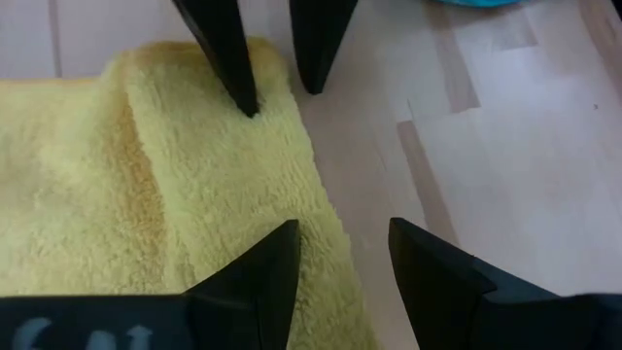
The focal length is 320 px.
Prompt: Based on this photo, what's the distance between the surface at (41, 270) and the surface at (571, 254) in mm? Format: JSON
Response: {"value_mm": 207}

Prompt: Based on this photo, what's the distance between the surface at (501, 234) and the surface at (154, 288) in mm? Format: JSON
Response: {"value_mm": 137}

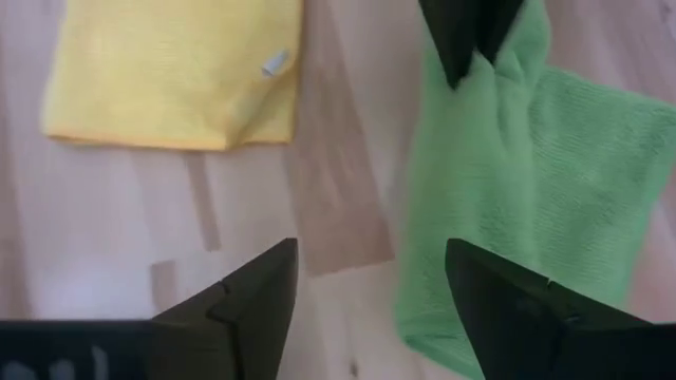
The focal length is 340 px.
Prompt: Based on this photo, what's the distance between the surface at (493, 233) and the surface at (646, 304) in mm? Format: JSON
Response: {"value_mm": 92}

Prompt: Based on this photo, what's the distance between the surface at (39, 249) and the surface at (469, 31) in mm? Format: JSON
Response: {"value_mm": 257}

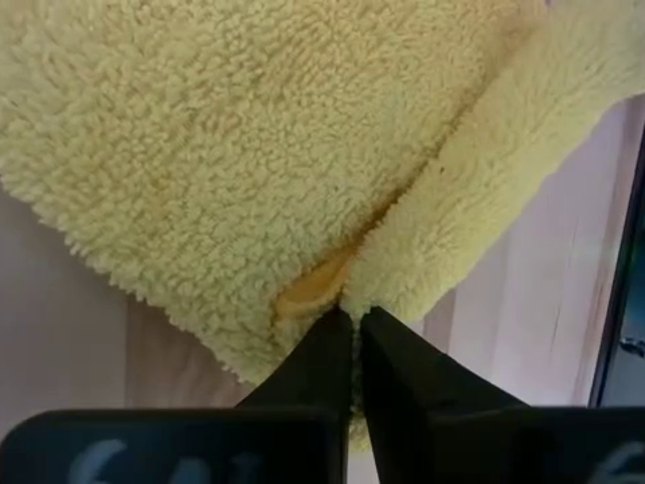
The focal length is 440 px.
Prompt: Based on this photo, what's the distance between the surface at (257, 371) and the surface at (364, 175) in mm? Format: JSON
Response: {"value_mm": 54}

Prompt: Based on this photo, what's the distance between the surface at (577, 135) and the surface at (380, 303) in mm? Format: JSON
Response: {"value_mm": 83}

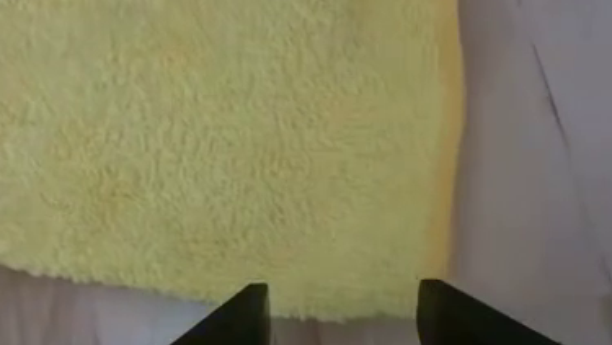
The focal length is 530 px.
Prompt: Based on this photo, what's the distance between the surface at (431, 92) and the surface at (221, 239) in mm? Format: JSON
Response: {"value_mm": 67}

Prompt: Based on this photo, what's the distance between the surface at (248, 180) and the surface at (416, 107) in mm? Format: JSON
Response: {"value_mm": 48}

